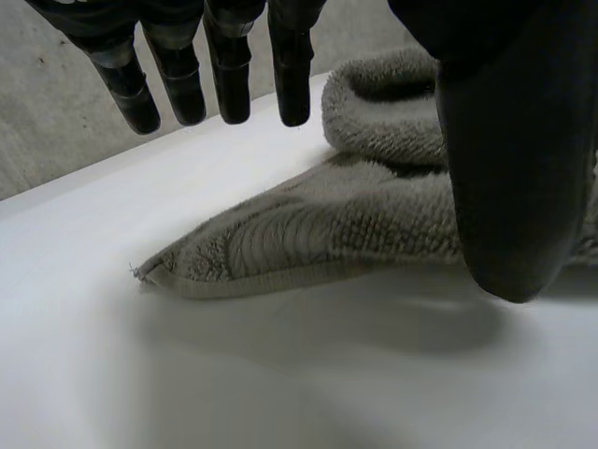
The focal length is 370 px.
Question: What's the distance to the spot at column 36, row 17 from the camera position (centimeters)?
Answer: 49.5 centimeters.

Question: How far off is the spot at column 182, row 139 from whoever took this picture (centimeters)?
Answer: 59.1 centimeters.

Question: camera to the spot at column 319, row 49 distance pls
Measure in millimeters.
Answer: 871 millimeters.

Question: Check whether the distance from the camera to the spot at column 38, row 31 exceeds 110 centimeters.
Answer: No.

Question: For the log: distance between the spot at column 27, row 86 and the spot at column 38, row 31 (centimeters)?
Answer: 7.7 centimeters.

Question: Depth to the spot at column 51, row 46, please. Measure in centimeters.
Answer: 51.1 centimeters.

